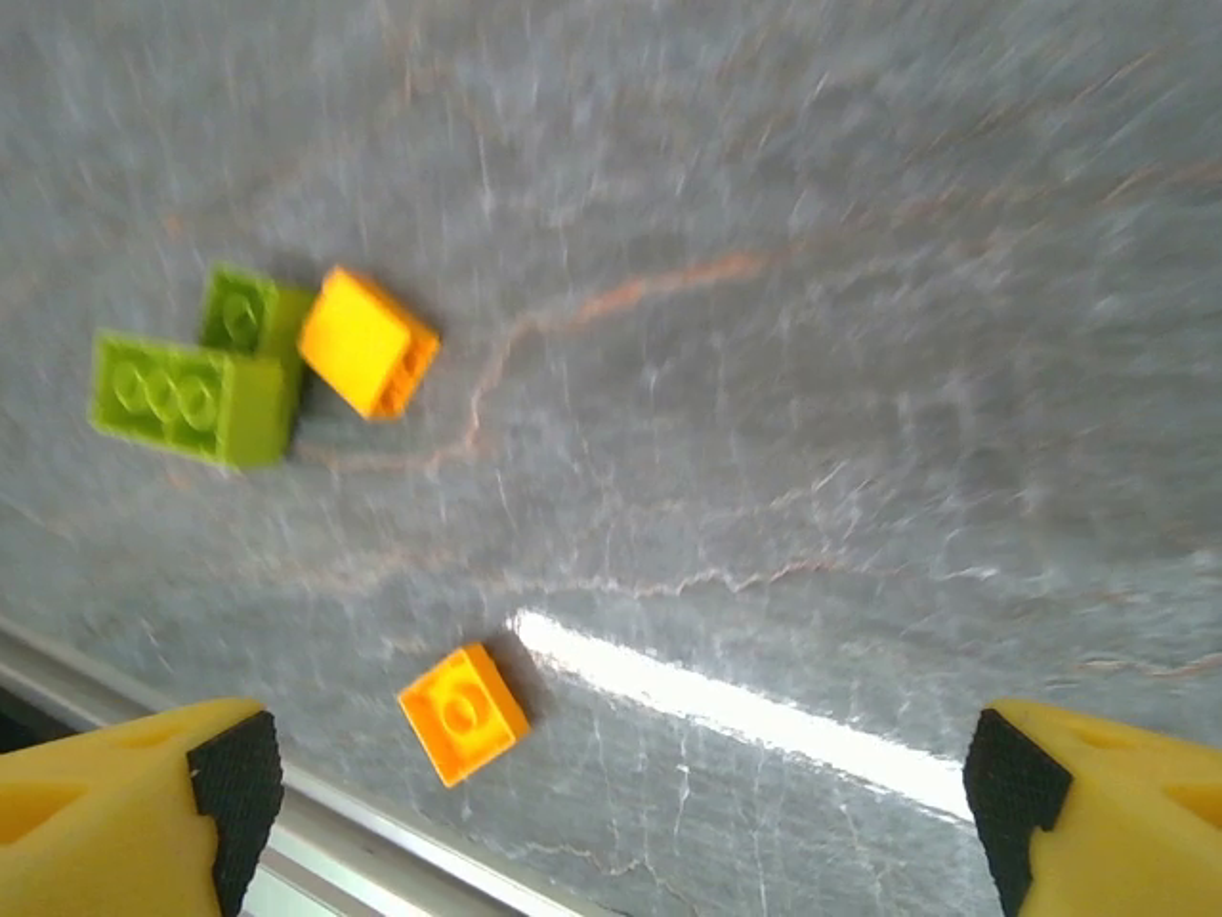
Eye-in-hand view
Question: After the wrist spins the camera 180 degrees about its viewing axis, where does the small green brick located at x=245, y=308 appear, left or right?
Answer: right

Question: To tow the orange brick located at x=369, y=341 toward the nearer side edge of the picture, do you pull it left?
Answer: yes

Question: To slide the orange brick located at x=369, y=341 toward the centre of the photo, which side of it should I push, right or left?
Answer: left

